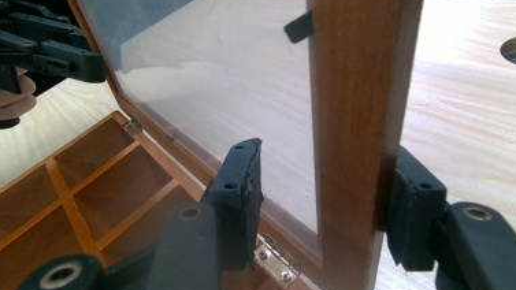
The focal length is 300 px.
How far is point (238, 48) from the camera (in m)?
0.082
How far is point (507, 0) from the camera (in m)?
0.317
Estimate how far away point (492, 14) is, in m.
0.307
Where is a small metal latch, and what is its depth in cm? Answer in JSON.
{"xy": [275, 260], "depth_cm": 12.6}
